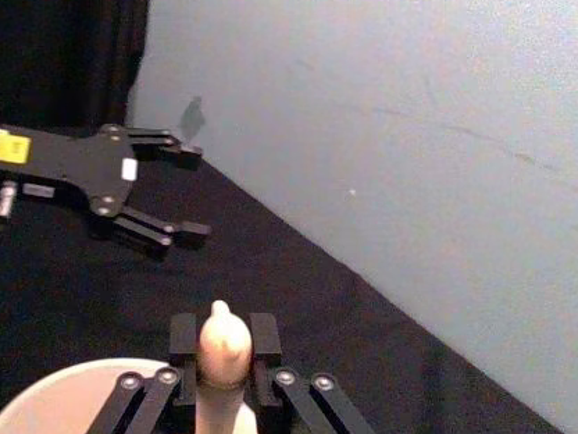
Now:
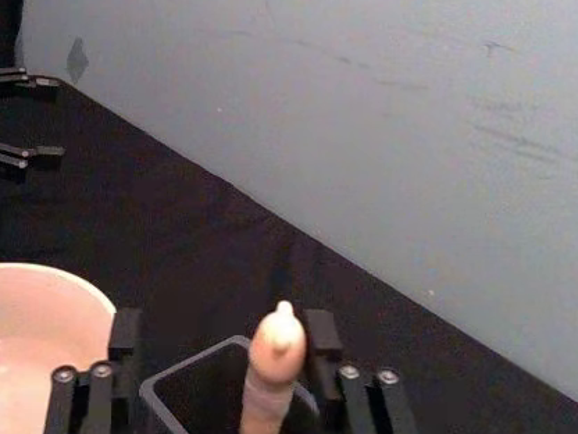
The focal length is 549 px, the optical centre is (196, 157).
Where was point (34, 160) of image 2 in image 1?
[177, 237]
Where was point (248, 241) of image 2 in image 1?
[385, 349]
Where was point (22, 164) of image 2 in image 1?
[166, 241]
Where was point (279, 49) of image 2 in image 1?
[437, 135]
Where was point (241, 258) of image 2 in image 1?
[379, 370]
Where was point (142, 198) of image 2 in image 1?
[263, 280]
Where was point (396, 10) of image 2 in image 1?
out of view
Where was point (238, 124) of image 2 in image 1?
[374, 210]
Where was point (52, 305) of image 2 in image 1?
hidden
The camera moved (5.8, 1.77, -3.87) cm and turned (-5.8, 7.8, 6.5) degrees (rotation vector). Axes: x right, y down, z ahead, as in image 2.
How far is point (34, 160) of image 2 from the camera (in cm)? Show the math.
Match in image 1: (177, 237)
Lens distortion: small
Corrected for the turn = (177, 237) rotated by (5.8, -7.8, -6.5) degrees = (108, 187)
Shift in x = 108 − 34 = 74 px
Pixels from centre = 108 − 196 = -88 px
Depth = (focal length × move right − pixels from centre × move ahead) / shift = (549 × 5.8 − (-88) × (-3.87)) / 74 = (3184.2 − 340.56) / 74 = 2843.64 / 74 = 38.4 cm
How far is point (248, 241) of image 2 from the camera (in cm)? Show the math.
Match in image 1: (385, 349)
Lens distortion: small
Corrected for the turn = (385, 349) rotated by (5.8, -7.8, -6.5) degrees = (317, 266)
Shift in x = 317 − 248 = 69 px
Pixels from centre = 317 − 196 = 121 px
Depth = (focal length × move right − pixels from centre × move ahead) / shift = (549 × 5.8 − 121 × (-3.87)) / 69 = (3184.2 − (-468.27)) / 69 = 3652.47 / 69 = 52.9 cm
